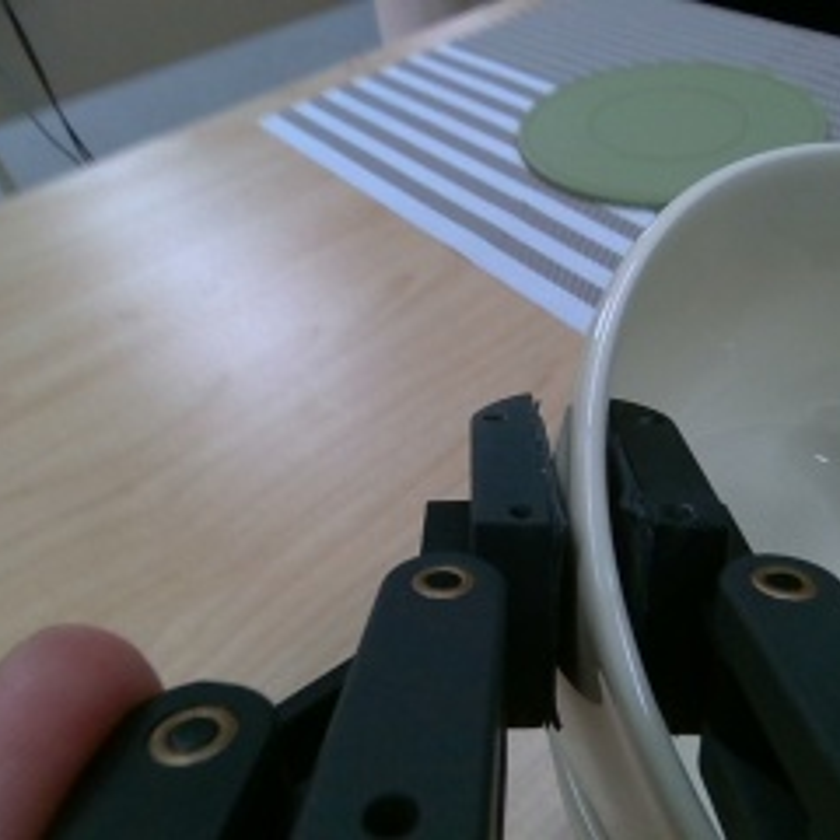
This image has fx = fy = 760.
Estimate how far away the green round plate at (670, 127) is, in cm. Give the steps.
Real size ≈ 15.9 cm
Edge pixels: (519, 145), (826, 124)
Size in the image = √((826 - 519)² + (145 - 124)²) = 308 px
Depth = focal length · real size / size in the image = 760 · 15.9 / 308 = 39.2 cm
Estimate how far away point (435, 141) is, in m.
0.428
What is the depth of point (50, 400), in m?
0.310
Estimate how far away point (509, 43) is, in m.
0.519
